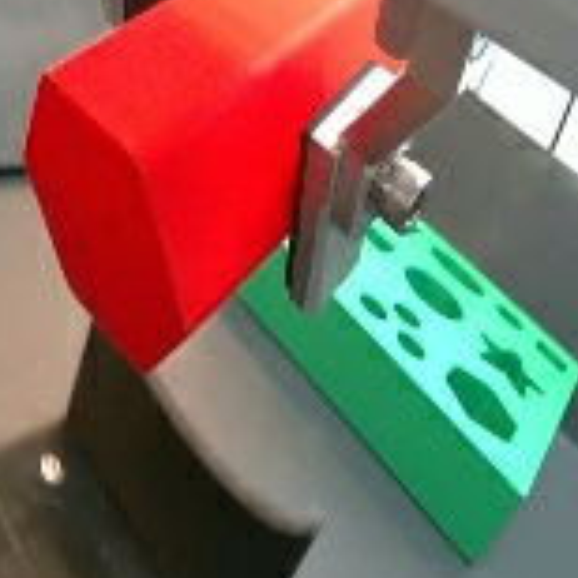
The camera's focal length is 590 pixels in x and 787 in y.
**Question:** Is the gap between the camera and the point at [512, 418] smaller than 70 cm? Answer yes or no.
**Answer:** yes

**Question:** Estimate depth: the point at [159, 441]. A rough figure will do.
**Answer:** 24 cm

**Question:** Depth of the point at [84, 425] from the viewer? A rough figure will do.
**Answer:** 27 cm

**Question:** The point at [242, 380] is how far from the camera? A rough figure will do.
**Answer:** 38 cm

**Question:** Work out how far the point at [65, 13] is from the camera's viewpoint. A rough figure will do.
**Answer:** 44 cm

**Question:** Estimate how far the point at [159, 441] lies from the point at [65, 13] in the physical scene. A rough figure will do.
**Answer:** 32 cm

